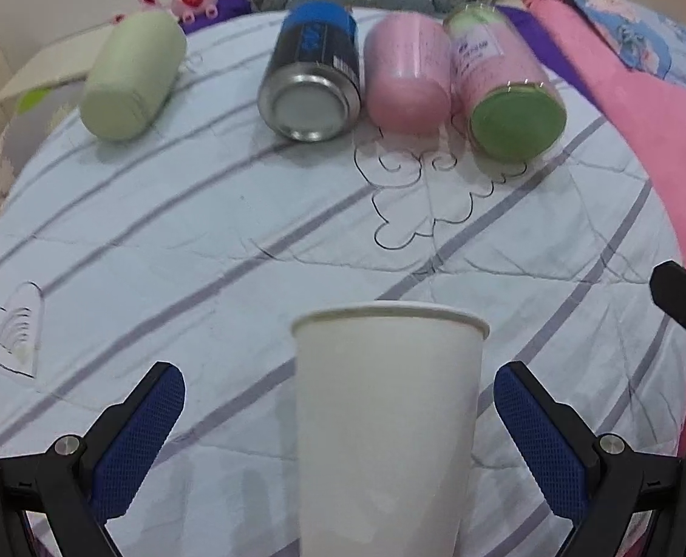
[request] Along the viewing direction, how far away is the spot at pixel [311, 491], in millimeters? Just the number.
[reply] 104
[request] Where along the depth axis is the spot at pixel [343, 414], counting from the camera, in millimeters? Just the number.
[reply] 102
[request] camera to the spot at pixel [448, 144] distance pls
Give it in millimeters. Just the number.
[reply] 231
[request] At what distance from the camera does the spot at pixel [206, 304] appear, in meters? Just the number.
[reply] 0.180
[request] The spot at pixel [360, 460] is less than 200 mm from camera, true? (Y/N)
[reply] Y
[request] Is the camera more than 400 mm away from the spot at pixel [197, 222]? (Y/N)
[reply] N
